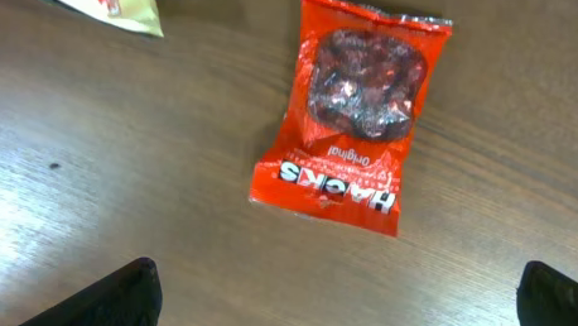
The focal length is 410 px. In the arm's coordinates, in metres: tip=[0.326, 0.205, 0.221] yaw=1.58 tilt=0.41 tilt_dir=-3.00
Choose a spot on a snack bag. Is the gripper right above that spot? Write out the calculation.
Snack bag: at (328, 175)
Where the gripper would land: (354, 172)
Error right in the image ≈ -0.019 m
Error up in the image ≈ -0.002 m
Image right, in the arm's axes = (cos(yaw), sin(yaw)) = (cos(1.58), sin(1.58)) = (-0.009, 1.000)
Image up, in the arm's axes = (-sin(yaw), cos(yaw)) = (-1.000, -0.009)
Move = error right × image right + error up × image up = -0.019 × (-0.009, 1.000) + (-0.002) × (-1.000, -0.009) = (0.002, -0.019) m
Goal = tip + move = (0.326, 0.205) + (0.002, -0.019) = (0.328, 0.186) m
Distance to move = √(0.002² + (-0.019)²) = 0.019 m
Lined up (within 0.02 m)? 0.019 < 0.02, so yes
